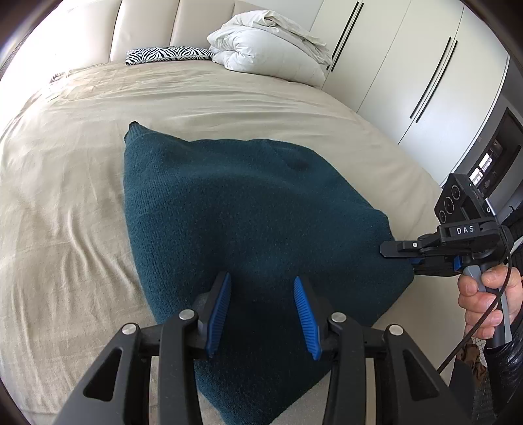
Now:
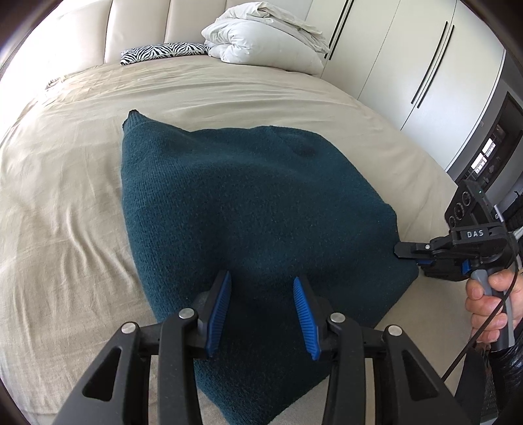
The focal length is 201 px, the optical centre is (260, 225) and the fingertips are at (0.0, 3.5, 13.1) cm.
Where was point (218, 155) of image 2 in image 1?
[216, 166]
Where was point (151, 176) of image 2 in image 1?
[152, 185]
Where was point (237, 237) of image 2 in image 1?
[235, 242]
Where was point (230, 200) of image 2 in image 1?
[228, 208]
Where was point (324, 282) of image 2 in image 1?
[320, 286]
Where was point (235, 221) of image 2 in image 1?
[233, 227]
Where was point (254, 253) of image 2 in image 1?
[252, 257]
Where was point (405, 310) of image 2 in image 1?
[399, 314]
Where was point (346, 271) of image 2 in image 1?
[341, 276]
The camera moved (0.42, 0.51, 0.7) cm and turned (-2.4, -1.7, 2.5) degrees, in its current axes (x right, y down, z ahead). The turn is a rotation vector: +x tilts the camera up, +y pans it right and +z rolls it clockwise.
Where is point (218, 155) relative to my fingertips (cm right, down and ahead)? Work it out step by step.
Match in image 1: (216, 166)
Lens distortion: small
Corrected for the turn = (216, 166) rotated by (2.4, 1.7, -2.5) degrees = (219, 159)
Shift in y = 159 - 155 = 4 px, too small to triangulate
Estimated depth ≈ 16.1 cm
Right of the camera ≈ -3.6 cm
Down from the camera ≈ -6.0 cm
From the fingertips = (right, down, depth) - fingertips = (-3.6, -6.0, 16.1) - (0.0, 3.5, 13.1) = (-3.6, -9.5, 3.0) cm
Is that point where the fingertips would close? no
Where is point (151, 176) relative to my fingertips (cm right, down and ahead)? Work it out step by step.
Match in image 1: (152, 185)
Lens distortion: too large to triangulate
Estimated depth ≈ 12.4 cm
Right of the camera ≈ -7.8 cm
Down from the camera ≈ -3.5 cm
From the fingertips = (right, down, depth) - fingertips = (-7.8, -3.5, 12.4) - (0.0, 3.5, 13.1) = (-7.8, -7.0, -0.7) cm
Is that point where the fingertips would close? no
